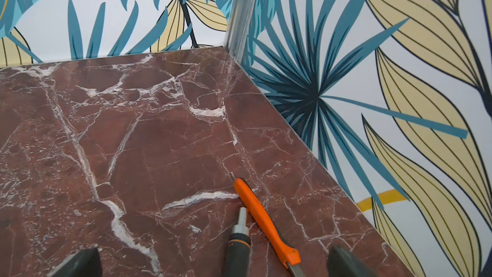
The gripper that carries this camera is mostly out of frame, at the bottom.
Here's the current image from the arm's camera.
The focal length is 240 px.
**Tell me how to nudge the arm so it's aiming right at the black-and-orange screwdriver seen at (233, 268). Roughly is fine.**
20 millimeters right and 139 millimeters down.

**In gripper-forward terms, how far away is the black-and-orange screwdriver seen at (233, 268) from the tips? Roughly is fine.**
91 millimeters.

